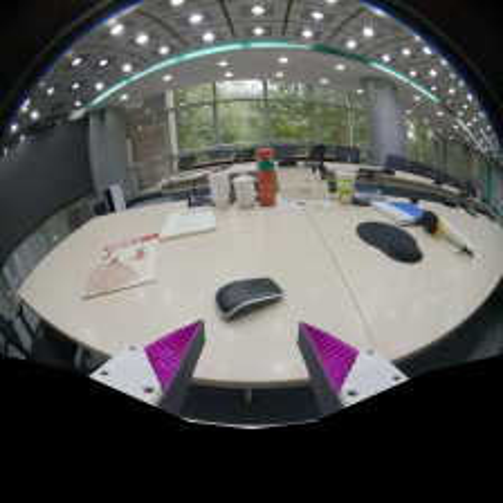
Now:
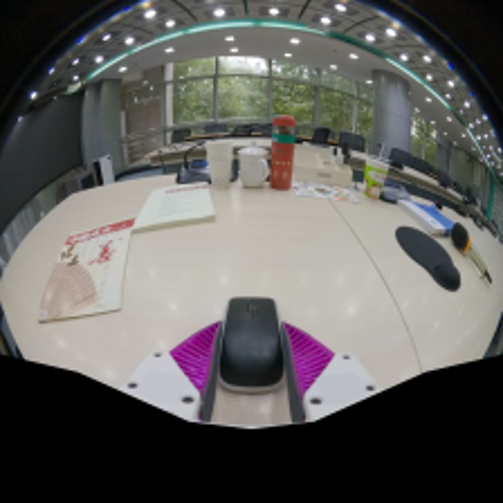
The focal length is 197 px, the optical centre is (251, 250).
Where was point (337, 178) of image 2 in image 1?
[316, 192]
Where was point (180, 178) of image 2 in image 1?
[191, 203]
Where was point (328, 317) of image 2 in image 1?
[283, 276]
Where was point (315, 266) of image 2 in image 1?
[280, 251]
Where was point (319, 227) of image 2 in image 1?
[290, 229]
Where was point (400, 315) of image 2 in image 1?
[342, 277]
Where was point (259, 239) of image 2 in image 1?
[246, 239]
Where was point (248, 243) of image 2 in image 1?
[238, 242]
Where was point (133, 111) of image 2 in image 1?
[138, 139]
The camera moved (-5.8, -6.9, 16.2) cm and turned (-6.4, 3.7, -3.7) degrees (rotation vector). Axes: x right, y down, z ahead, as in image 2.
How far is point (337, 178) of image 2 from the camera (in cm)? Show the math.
In image 1: (316, 192)
Lens distortion: too large to triangulate
Estimated depth ≈ 61.6 cm
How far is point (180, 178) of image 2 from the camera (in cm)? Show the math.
In image 1: (191, 203)
Lens distortion: too large to triangulate
Estimated depth ≈ 60.0 cm
